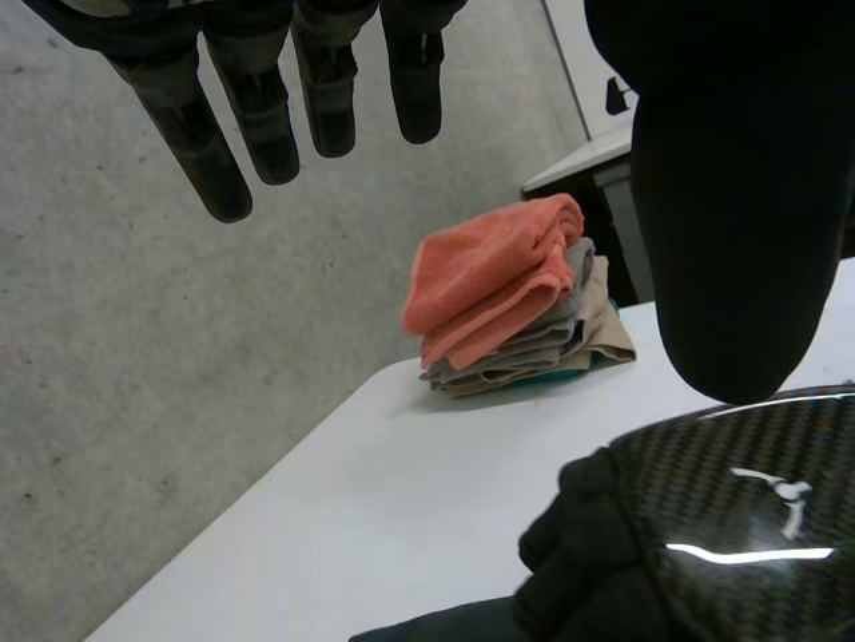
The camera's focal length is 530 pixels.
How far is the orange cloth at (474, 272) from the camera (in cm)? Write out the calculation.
Physical span ~ 21.3 cm
Endpoints: (408, 298), (582, 232)
Span in the image = sqrt((582 - 408)**2 + (298 - 232)**2) = 186 px
Depth = focal length * physical span / span in the image = 530 * 21.3 / 186 = 60.7 cm
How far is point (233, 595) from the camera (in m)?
0.476
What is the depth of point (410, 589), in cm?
38.6
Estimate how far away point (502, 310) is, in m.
0.531
